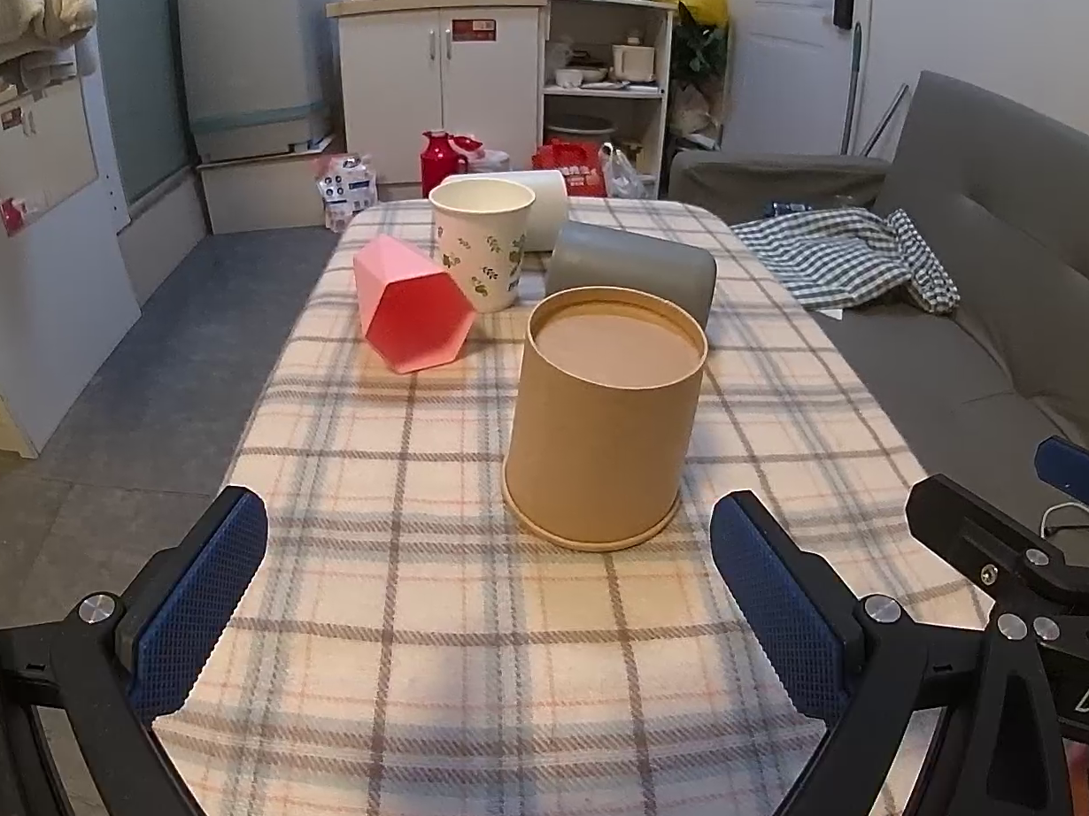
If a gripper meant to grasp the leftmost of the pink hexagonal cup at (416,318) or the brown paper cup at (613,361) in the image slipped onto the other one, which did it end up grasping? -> the brown paper cup
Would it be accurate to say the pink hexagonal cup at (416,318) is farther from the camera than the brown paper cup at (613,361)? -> yes
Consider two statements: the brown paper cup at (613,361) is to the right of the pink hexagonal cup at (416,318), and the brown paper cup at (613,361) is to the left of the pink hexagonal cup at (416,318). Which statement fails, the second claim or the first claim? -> the second claim
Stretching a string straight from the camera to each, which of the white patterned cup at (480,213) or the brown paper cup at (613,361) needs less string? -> the brown paper cup
